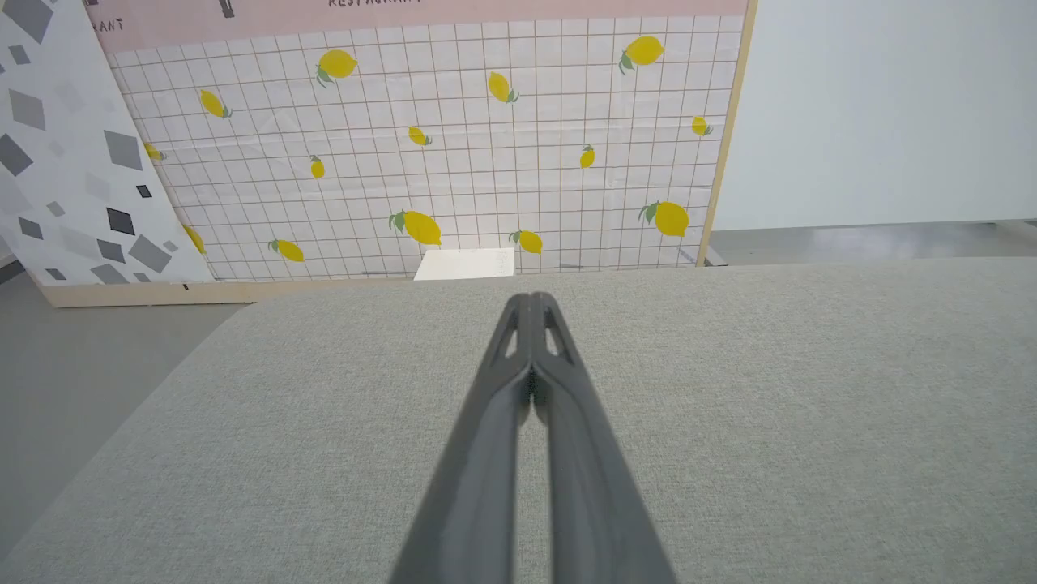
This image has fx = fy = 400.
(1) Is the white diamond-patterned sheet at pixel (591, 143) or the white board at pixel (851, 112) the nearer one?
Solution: the white diamond-patterned sheet
